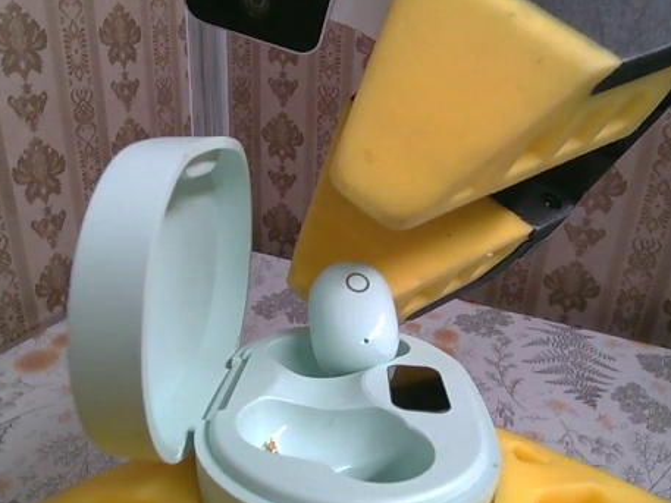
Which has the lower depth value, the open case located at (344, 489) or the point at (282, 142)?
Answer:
the open case located at (344, 489)
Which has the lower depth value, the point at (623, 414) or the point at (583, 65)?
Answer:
the point at (583, 65)
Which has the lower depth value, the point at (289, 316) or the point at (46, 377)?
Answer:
the point at (46, 377)
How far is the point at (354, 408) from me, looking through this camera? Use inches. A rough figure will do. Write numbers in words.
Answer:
three inches
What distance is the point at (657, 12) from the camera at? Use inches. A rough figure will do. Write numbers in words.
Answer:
three inches
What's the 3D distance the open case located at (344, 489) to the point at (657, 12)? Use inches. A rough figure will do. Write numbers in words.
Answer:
three inches
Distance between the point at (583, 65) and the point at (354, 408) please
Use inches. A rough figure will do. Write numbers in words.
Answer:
two inches
